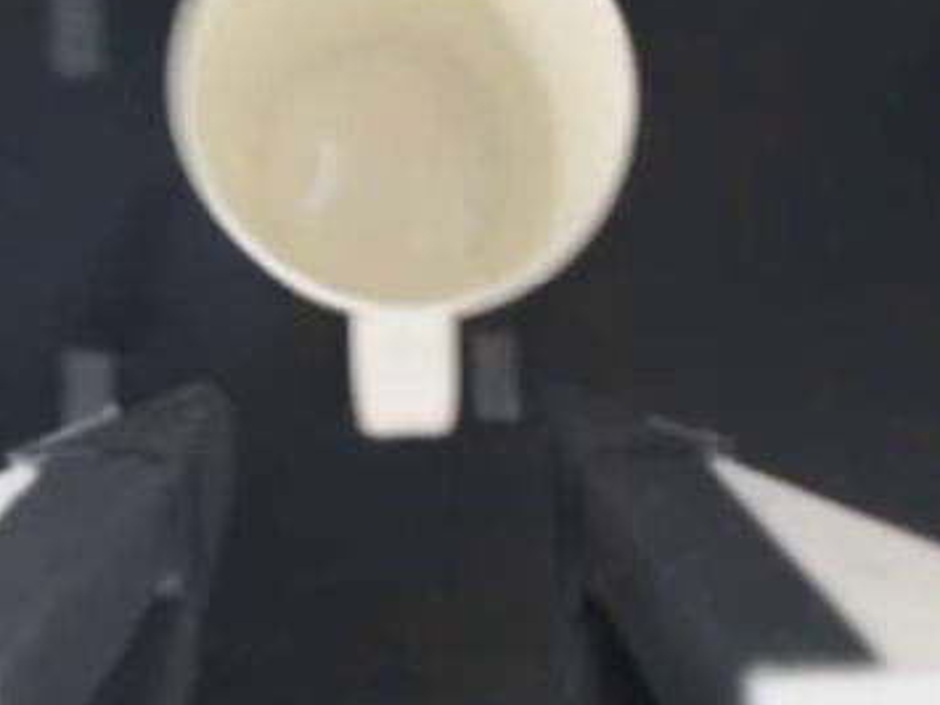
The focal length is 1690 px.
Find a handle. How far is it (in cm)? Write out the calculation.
Location: (406, 351)
Opposite edges: (405, 311), (405, 435)
Size in pixels = 435 - 311 = 124 px
Real size ≈ 2.2 cm
Depth = focal length × real size / size in pixels = 1690 × 2.2 / 124 = 30.0 cm
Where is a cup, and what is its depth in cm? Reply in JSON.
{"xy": [406, 64], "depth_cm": 37.3}
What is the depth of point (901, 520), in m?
0.377
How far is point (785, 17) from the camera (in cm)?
38.0
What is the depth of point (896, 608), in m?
0.076
